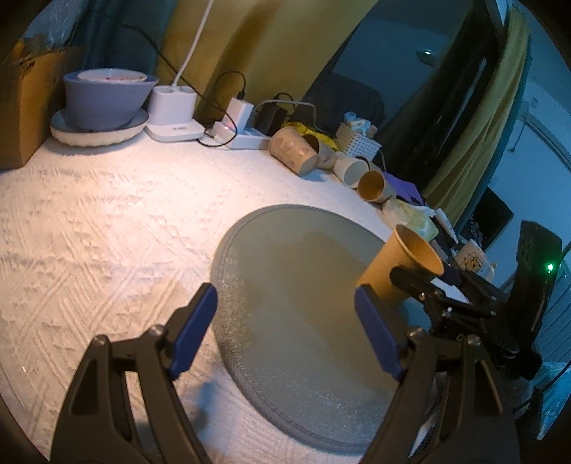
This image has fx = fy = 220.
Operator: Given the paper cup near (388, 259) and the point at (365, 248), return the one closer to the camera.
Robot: The nearer to the camera, of the paper cup near (388, 259) and the point at (365, 248), is the paper cup near (388, 259).
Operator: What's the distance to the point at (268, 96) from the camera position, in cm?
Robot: The distance between the lens and the point at (268, 96) is 39.9 cm.
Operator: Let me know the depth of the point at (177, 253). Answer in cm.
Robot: In camera coordinates, the point at (177, 253) has a depth of 16.0 cm.
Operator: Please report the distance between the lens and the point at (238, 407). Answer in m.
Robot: The point at (238, 407) sits 0.096 m from the camera.
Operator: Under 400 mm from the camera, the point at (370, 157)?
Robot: no
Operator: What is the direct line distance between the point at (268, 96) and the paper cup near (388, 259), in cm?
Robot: distance from the point at (268, 96) to the paper cup near (388, 259) is roughly 40.1 cm
